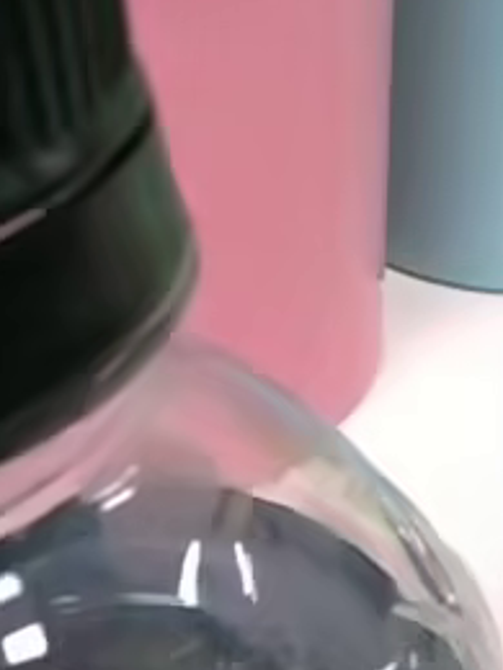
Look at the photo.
What's the depth to the surface at (465, 331)? Reply in plain English. The camera is separated from the surface at (465, 331) by 0.339 m.
What's the front-to-back distance from the surface at (246, 269) to the surface at (432, 300), relative to the camera? Reply in plain English. The surface at (432, 300) sits deeper in the scene than the surface at (246, 269), by 0.107 m.
Work out how far the surface at (493, 496) is from the surface at (246, 269). Reply in plain English. distance from the surface at (493, 496) to the surface at (246, 269) is roughly 0.087 m
Would the surface at (460, 295) be farther from the viewpoint than the surface at (493, 496)? Answer yes or no. Yes
Of the two, the surface at (470, 204) and the surface at (483, 532), which one is farther back? Reply in plain English. Seen from the camera, of the surface at (470, 204) and the surface at (483, 532) the further one is the surface at (470, 204).
